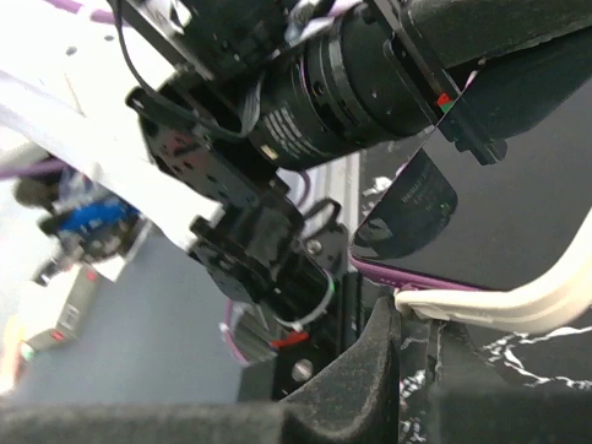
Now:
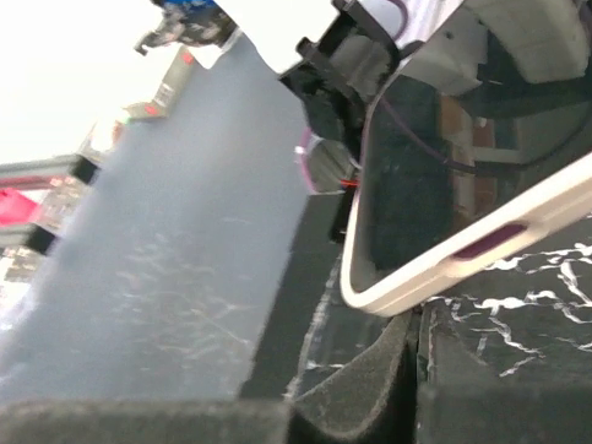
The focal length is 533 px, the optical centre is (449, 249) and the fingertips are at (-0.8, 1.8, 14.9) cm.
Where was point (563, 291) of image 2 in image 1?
[514, 376]
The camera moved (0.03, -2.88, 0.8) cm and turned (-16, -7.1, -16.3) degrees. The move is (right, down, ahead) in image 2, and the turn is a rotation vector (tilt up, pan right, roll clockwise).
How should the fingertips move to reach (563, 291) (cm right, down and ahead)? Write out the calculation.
Same point in image 1: (514, 376)
Lens distortion: small
Without the rotation = (514, 376) rotated by (16, 7.1, 16.3) degrees = (562, 250)
Parallax in y = 250 - 291 = -41 px
Pixels from centre = 250 - 249 = 1 px
Depth = (focal length * move down - pixels from centre * move ahead) / parallax = (533 * (-2.88) - 1 * 0.8) / (-41) = (-1535.04 - 0.8) / (-41) = -1535.84 / (-41) = 37.5 cm
Right of the camera = (x - centre x) * depth / focal length = (563 - 449) * 37.5 / 533 = 8.0 cm
Down from the camera = (y - centre y) * depth / focal length = (291 - 249) * 37.5 / 533 = 3.0 cm
Offset = (right, down, depth) - fingertips = (8.0, 3.0, 37.5) - (-0.8, 1.8, 14.9) = (8.8, 1.2, 22.6) cm
Between the fingers? no
